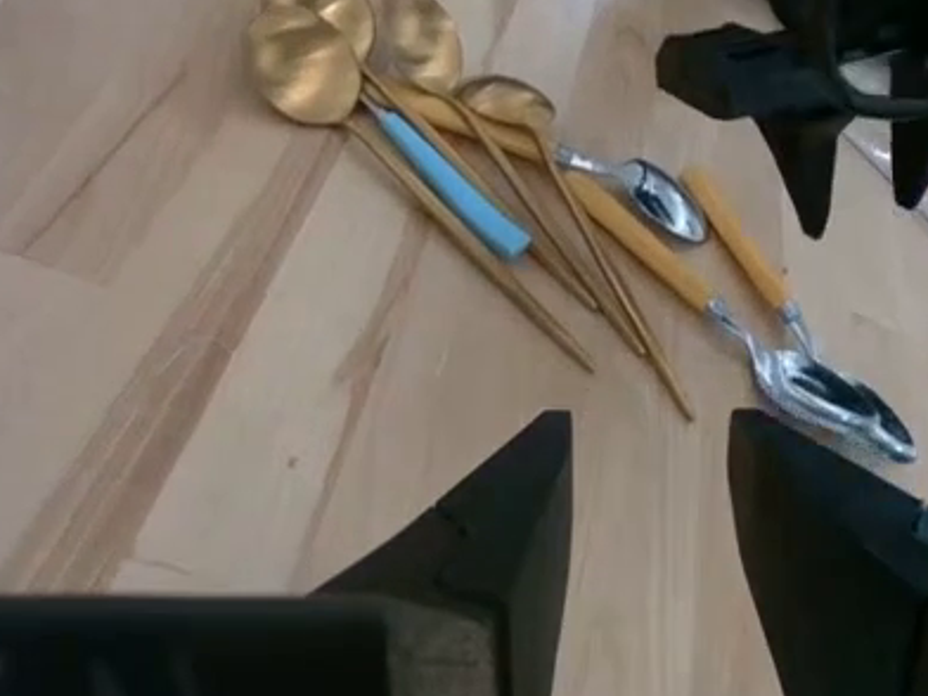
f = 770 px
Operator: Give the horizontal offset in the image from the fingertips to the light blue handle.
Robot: left by 61 millimetres
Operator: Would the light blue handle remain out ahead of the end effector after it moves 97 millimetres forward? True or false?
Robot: true
